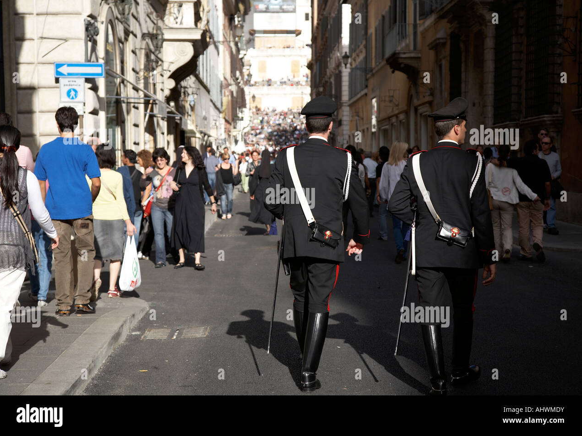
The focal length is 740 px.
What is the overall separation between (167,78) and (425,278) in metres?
22.8

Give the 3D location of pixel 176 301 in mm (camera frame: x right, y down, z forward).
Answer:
(-1285, 938, 8389)

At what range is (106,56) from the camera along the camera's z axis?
56.4 ft

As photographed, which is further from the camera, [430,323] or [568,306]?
[568,306]

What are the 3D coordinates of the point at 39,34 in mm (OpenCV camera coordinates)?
(-4988, -3635, 14769)

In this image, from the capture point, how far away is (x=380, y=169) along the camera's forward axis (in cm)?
1677

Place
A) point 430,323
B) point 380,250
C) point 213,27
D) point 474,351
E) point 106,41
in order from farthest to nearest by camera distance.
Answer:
point 213,27 > point 106,41 > point 380,250 > point 474,351 > point 430,323

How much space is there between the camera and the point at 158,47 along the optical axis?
79.1 feet

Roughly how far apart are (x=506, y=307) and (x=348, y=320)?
1742 mm

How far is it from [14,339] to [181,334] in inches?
55.7

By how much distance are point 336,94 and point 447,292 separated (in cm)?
4696

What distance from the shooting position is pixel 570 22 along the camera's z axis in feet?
52.4

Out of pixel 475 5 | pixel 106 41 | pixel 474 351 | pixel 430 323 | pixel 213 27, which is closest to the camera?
pixel 430 323

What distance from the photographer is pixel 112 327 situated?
640 centimetres

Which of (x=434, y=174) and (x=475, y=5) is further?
(x=475, y=5)

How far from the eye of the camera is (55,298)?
7.35 meters

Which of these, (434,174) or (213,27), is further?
(213,27)

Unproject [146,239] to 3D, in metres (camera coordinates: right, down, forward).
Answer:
(-2.38, 0.36, 12.31)

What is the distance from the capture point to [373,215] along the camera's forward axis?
20.1m

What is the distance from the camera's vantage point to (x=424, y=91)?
27.8 m

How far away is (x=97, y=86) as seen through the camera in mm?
16090

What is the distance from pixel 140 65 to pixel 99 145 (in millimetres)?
14406

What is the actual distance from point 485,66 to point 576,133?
592cm
